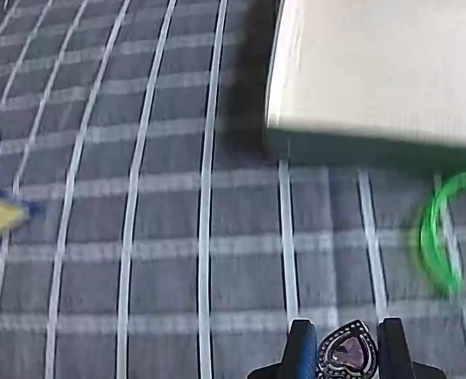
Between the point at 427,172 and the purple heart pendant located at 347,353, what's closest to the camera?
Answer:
The purple heart pendant located at 347,353
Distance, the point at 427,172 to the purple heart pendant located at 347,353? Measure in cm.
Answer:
13.9 centimeters
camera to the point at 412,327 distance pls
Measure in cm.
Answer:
18.6 centimeters
